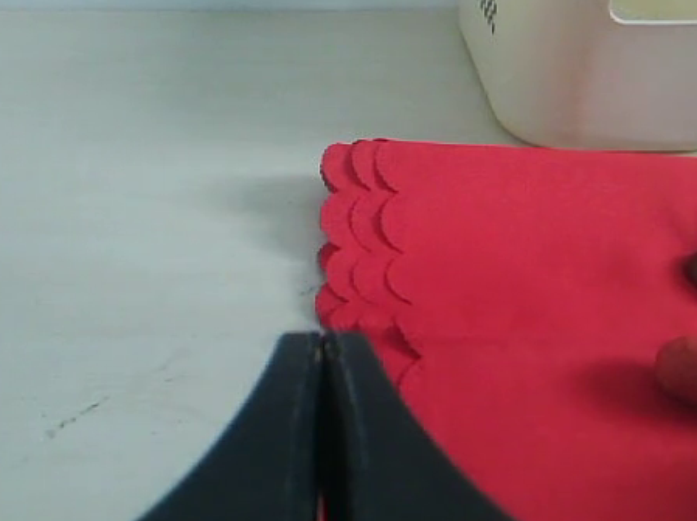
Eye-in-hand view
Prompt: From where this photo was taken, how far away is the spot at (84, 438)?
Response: About 31.8 cm

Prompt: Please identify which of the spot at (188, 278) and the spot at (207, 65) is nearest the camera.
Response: The spot at (188, 278)

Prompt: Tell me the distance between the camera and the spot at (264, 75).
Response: About 55.9 cm

